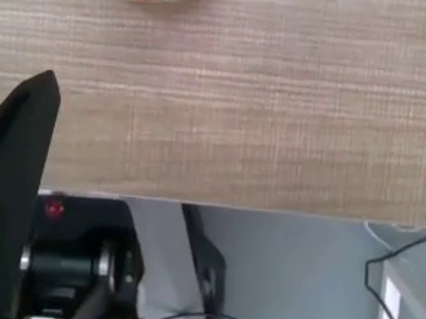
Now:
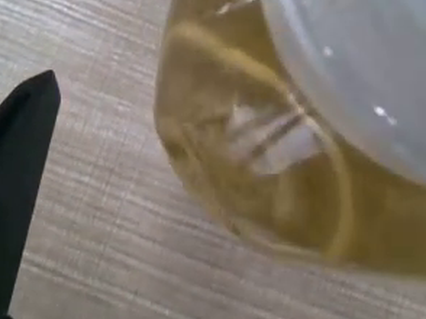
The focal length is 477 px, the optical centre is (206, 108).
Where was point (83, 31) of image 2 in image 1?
out of view
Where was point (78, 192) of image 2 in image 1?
[38, 24]
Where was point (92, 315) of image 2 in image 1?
[73, 102]
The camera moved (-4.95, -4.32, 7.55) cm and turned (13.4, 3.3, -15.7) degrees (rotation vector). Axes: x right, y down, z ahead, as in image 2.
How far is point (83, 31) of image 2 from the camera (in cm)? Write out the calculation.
Same point in image 1: out of view, so can't triangulate
Estimated depth: about 19.6 cm
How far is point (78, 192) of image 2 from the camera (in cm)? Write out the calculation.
Same point in image 1: (38, 24)
Lens distortion: small
Without the rotation = (38, 24) rotated by (-13.4, -3.3, 15.7) degrees = (25, 89)
Disparity in y = 89 - 192 = -103 px
Pixels from centre = 89 - 108 = -19 px
Depth = (focal length * move down - pixels from centre * move ahead) / disparity = (477 * (-4.32) - (-19) * 7.55) / (-103) = (-2060.64 - (-143.45)) / (-103) = -1917.19 / (-103) = 18.6 cm
